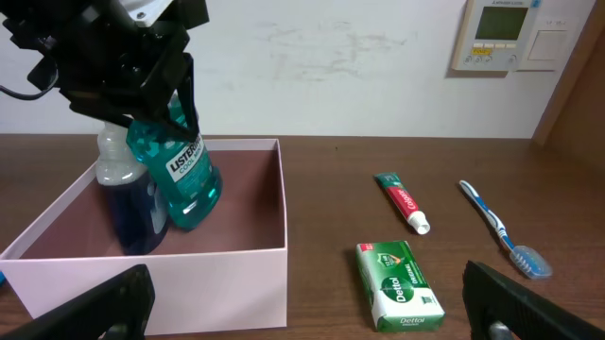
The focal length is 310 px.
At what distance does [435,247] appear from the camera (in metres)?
0.35

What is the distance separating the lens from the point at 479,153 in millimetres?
594

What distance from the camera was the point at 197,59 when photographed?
54.7cm

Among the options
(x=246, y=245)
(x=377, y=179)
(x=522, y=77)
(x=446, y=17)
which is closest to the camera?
(x=246, y=245)

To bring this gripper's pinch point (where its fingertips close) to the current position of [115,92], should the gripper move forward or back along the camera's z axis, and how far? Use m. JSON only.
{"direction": "forward", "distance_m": 0.102}

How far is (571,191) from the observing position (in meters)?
0.48

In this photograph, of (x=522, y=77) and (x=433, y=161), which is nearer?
(x=433, y=161)

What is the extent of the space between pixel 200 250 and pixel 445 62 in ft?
1.79

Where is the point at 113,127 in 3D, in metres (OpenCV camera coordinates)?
(-0.166, -0.037, 0.273)

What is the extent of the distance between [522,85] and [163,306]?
28.72 inches

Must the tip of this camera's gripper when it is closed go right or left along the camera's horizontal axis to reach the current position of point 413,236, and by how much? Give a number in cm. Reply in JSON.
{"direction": "right", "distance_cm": 13.8}

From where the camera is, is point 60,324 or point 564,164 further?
point 564,164

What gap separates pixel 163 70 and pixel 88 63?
0.04 meters

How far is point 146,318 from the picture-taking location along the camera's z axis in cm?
9.4

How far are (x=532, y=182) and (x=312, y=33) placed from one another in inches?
17.63

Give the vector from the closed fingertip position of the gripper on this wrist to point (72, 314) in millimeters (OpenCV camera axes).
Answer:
(-49, -4, -29)

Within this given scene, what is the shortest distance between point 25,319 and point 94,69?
9.03 inches

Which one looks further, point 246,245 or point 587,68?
point 587,68

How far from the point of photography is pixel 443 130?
653mm

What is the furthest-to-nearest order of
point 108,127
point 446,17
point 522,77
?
1. point 522,77
2. point 446,17
3. point 108,127

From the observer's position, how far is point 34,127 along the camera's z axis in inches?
23.36

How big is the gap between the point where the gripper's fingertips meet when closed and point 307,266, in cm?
23.9

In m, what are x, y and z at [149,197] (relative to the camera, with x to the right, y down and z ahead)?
(-0.152, 0.029, 0.310)

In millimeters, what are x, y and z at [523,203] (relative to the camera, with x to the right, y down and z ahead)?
(327, 51, 445)

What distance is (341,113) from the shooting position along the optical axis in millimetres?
618

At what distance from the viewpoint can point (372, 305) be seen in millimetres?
267

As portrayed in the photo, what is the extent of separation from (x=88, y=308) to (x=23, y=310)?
0.29 meters
